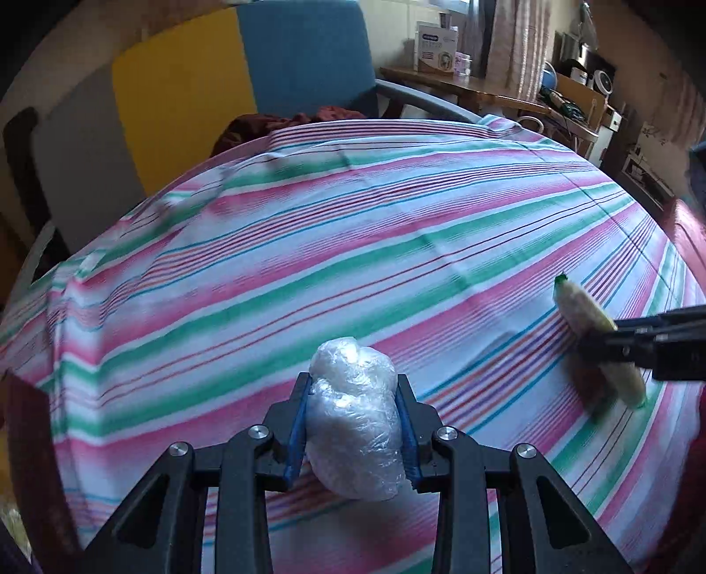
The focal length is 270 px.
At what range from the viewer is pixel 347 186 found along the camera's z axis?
23.6 cm

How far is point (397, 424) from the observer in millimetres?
88

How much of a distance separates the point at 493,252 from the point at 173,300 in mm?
246

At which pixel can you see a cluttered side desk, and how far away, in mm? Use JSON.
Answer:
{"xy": [486, 93], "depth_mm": 529}

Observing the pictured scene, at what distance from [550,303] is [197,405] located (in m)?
0.24

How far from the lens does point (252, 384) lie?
136 millimetres

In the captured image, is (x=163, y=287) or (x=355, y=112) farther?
(x=355, y=112)

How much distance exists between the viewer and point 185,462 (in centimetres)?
5.8

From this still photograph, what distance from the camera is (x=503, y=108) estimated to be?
63.2 centimetres

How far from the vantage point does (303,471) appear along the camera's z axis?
110mm

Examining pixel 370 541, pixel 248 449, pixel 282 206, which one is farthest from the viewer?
pixel 282 206

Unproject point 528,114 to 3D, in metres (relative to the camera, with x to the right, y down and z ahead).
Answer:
(0.642, -0.703, 0.629)

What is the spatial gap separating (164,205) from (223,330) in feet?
0.56

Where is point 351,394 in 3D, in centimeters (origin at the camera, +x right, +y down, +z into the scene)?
(0.0, 3.0, 9.2)

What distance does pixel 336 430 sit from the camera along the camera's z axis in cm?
8.5

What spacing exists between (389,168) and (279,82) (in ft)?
1.88

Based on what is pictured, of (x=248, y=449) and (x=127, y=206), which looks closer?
(x=248, y=449)

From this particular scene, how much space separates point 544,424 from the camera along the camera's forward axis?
0.380 feet
